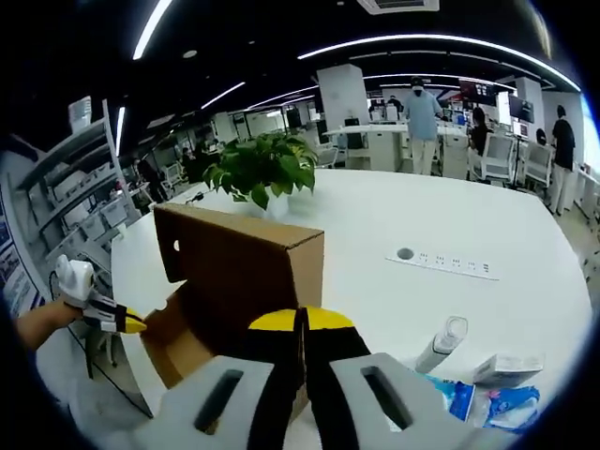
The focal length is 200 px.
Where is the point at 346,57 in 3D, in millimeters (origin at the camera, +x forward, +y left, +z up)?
(3642, -1148, 4172)

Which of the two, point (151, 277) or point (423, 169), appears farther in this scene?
point (423, 169)

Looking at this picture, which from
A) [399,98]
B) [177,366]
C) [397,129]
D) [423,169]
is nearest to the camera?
[177,366]

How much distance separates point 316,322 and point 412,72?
6.48 m

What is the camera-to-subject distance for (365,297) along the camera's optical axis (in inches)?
13.33

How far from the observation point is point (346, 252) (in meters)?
0.47

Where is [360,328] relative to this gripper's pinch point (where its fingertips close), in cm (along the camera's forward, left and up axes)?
(15.7, -8.7, -12.3)

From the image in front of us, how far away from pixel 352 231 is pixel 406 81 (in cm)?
631.7

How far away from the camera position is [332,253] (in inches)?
18.61

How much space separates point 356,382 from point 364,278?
14.18 inches

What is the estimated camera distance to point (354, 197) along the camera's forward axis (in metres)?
0.72

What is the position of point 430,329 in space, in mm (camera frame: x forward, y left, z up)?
(239, -215, -179)

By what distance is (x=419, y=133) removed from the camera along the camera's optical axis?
6.509 feet

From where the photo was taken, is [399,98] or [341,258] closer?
[341,258]

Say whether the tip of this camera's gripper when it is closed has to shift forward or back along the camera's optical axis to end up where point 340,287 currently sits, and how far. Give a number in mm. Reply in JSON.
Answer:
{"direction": "forward", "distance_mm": 248}

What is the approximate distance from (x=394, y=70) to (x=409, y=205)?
590.6 centimetres

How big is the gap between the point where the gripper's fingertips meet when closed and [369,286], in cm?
27.3

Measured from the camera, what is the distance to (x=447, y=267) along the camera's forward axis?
336 millimetres

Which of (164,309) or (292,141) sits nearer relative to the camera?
(164,309)

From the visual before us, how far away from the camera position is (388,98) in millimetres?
4792

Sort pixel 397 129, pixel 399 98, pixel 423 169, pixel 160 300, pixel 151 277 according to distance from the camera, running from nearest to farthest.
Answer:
pixel 160 300 → pixel 151 277 → pixel 423 169 → pixel 397 129 → pixel 399 98

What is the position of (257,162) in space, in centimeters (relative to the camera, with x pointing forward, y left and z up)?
(53.6, 12.5, 16.8)

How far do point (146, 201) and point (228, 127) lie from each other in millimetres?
3230

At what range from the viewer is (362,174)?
93.2 centimetres

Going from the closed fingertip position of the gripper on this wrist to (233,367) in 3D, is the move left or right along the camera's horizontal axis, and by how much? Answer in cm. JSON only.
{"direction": "left", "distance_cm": 3.5}

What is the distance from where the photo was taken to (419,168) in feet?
7.52

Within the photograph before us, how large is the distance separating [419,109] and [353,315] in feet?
8.30
